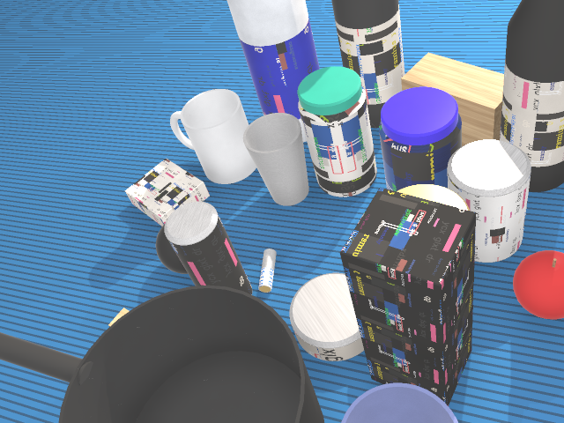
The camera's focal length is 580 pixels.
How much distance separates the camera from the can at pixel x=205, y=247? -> Somewhere near 54.2 cm.
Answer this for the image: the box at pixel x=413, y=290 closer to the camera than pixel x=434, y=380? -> Yes
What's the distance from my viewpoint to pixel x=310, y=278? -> Around 63.8 cm.
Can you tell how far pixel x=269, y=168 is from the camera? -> 66.0 cm, roughly.
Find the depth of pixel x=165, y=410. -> 56.9 cm from the camera.
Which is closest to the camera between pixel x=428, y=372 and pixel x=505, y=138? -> I'd say pixel x=428, y=372.
